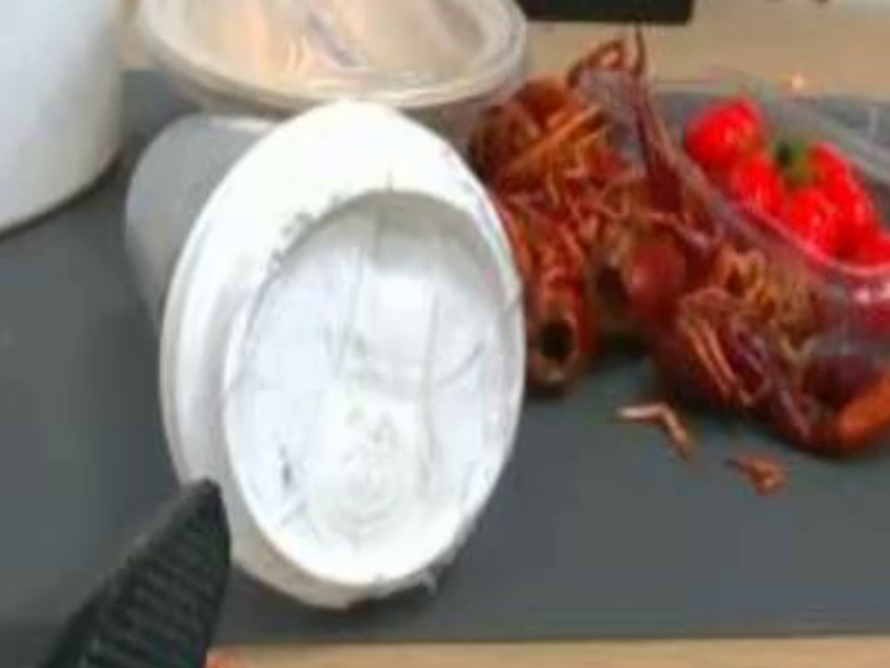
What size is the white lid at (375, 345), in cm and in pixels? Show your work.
Actual span ≈ 8.9 cm
Opposite edges: (158, 383), (523, 320)
Span in pixels = √((523 − 158)² + (383 − 320)²) = 370 px
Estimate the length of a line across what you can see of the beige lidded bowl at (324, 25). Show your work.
Actual span ≈ 15.5 cm
Opposite edges: (134, 17), (528, 35)
Span in pixels = √((528 − 134)² + (35 − 17)²) = 394 px
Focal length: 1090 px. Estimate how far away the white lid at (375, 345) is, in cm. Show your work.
Distance = focal length × actual span ÷ span in pixels = 1090 × 8.9 ÷ 370 = 26.2 cm
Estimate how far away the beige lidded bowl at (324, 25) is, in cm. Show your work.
Distance = focal length × actual span ÷ span in pixels = 1090 × 15.5 ÷ 394 = 42.9 cm
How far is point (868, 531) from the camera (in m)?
0.32
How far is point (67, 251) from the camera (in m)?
0.43
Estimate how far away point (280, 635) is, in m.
0.28
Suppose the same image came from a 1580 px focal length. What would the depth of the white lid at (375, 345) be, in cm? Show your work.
Distance = focal length × actual span ÷ span in pixels = 1580 × 8.9 ÷ 370 = 38.0 cm
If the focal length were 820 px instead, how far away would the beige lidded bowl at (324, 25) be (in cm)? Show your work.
Distance = focal length × actual span ÷ span in pixels = 820 × 15.5 ÷ 394 = 32.3 cm
